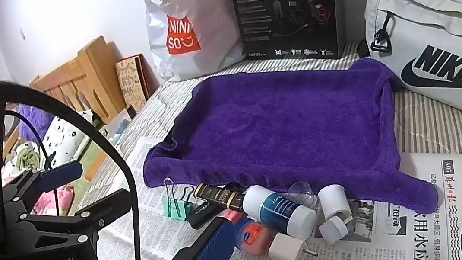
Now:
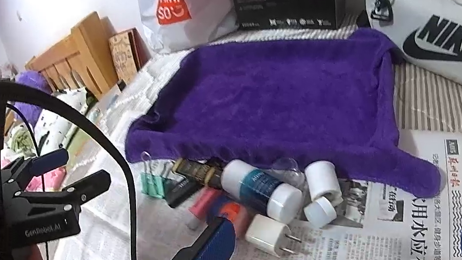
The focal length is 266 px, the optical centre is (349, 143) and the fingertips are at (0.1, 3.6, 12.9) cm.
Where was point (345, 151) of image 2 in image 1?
[353, 175]
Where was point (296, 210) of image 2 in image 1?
[312, 228]
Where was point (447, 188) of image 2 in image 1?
[444, 204]
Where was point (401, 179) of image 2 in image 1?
[403, 198]
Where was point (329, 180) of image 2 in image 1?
[340, 201]
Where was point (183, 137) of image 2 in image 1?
[201, 164]
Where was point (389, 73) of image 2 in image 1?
[389, 102]
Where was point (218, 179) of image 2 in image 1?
[240, 203]
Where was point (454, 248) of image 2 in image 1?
[452, 256]
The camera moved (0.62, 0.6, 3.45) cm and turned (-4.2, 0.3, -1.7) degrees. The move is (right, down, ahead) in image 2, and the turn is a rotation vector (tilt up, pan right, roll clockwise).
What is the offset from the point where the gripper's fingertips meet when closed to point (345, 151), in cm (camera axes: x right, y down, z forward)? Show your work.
In image 1: (353, 175)
Lens distortion: small
Corrected for the turn = (353, 175) rotated by (4.2, -0.3, 1.7) degrees = (351, 155)
Parallax in x = 351 - 345 = 6 px, too small to triangulate
Depth ~ 25.1 cm
Right of the camera = (x - centre x) * depth / focal length = (345 - 349) * 25.1 / 266 = -0.4 cm
Down from the camera = (y - centre y) * depth / focal length = (151 - 143) * 25.1 / 266 = 0.8 cm
Offset = (right, down, depth) - fingertips = (-0.4, 0.8, 25.1) - (0.1, 3.6, 12.9) = (-0.5, -2.8, 12.2) cm
Would closing now pinch that exact spot? no
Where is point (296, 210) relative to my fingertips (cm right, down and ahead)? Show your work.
In image 1: (312, 228)
Lens distortion: small
Corrected for the turn = (312, 228) rotated by (4.2, -0.3, 1.7) degrees = (309, 206)
Parallax in x = 309 - 296 = 13 px
Pixels from centre = 309 - 349 = -40 px
Depth = (focal length * move right - pixels from centre * move ahead) / parallax = (266 * 0.62 - (-40) * 3.45) / 13 = (164.92 - (-138)) / 13 = 302.92 / 13 = 23.3 cm
Right of the camera ~ -4.8 cm
Down from the camera ~ 6.0 cm
Offset = (right, down, depth) - fingertips = (-4.8, 6.0, 23.3) - (0.1, 3.6, 12.9) = (-4.9, 2.4, 10.4) cm
Would closing now pinch that exact spot? no
